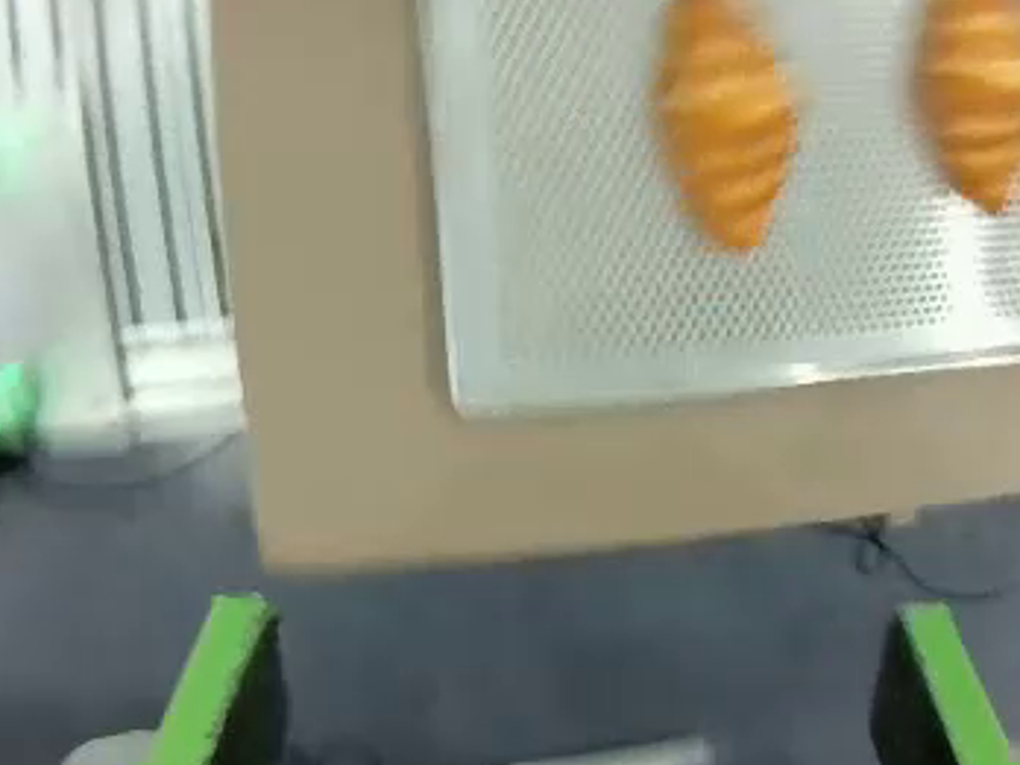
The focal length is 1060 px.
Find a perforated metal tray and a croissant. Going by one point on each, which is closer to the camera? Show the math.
Perforated metal tray: at (590, 294), depth ≈ 57.1 cm
Croissant: at (725, 104), depth ≈ 51.6 cm
Comparison: 51.6 < 57.1
Answer: croissant
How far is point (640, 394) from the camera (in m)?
0.580
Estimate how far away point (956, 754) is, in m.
0.099
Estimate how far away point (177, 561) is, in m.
1.538
